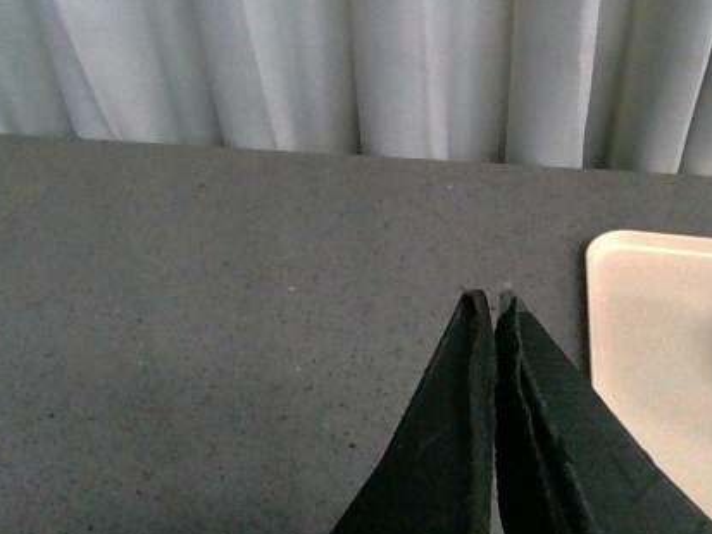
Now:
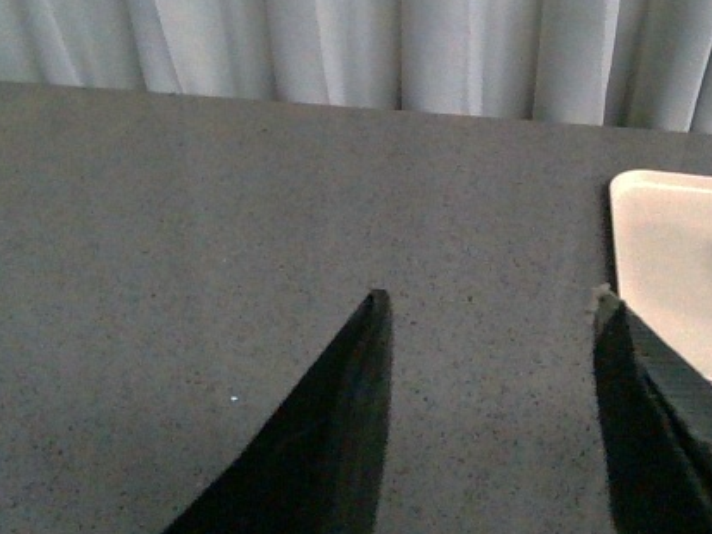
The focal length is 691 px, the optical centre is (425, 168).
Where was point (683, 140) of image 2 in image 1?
[671, 184]
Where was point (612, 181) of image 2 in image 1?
[589, 245]
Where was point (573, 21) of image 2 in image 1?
[544, 56]
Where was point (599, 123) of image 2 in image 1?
[577, 165]
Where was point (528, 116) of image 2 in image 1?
[499, 158]
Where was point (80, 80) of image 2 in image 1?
[1, 126]
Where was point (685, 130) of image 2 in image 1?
[673, 171]
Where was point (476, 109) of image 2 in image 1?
[440, 151]
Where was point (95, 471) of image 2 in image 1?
out of view
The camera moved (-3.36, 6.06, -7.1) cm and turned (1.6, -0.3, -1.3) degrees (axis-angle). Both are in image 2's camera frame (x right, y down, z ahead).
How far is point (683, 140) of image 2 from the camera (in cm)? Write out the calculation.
Same point in image 1: (671, 184)
Lens distortion: small
Without the rotation = (671, 184) rotated by (-1.6, 0.3, 1.3) degrees = (675, 209)
Disparity in y = 209 - 140 = 69 px
Pixels from centre = 209 - 168 = 41 px
Depth = (focal length * move down - pixels from centre * move ahead) / disparity = (691 * 6.06 - 41 * (-7.1)) / 69 = (4187.46 - (-291.1)) / 69 = 4478.56 / 69 = 64.9 cm
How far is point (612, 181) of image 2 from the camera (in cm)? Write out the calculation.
Same point in image 1: (589, 245)
Lens distortion: small
Without the rotation = (589, 245) rotated by (-1.6, 0.3, 1.3) degrees = (591, 268)
Disparity in y = 268 - 181 = 87 px
Pixels from centre = 268 - 168 = 100 px
Depth = (focal length * move down - pixels from centre * move ahead) / disparity = (691 * 6.06 - 100 * (-7.1)) / 87 = (4187.46 - (-710)) / 87 = 4897.46 / 87 = 56.3 cm
